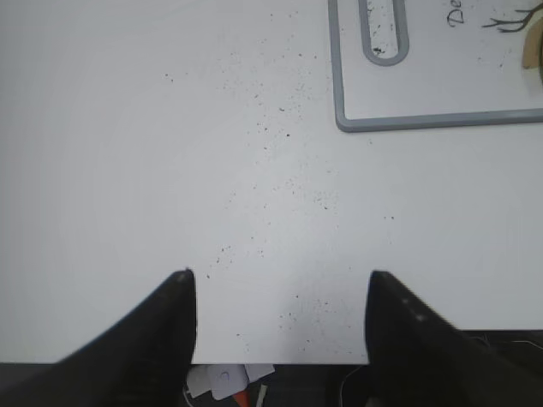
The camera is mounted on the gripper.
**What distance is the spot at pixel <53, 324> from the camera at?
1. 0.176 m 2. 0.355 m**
2

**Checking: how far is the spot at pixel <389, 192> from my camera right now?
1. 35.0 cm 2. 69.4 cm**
1

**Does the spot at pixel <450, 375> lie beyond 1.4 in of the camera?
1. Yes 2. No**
1

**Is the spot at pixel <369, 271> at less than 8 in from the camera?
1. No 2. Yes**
1

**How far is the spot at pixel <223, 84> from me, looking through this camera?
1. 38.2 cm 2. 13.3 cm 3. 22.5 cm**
1

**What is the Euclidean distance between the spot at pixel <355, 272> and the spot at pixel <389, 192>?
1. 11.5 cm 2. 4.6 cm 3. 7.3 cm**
3

